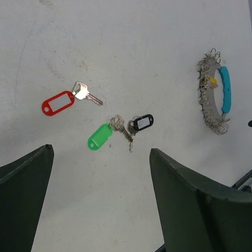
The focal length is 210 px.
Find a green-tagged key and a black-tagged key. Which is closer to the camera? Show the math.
Green-tagged key: pixel (100, 136), depth ≈ 31.8 cm
Black-tagged key: pixel (143, 123), depth ≈ 36.5 cm
Depths: 31.8 < 36.5
Answer: green-tagged key
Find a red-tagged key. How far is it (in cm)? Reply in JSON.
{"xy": [59, 102], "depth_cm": 28.4}
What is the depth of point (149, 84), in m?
0.379
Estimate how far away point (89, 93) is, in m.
0.311
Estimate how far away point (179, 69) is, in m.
0.424
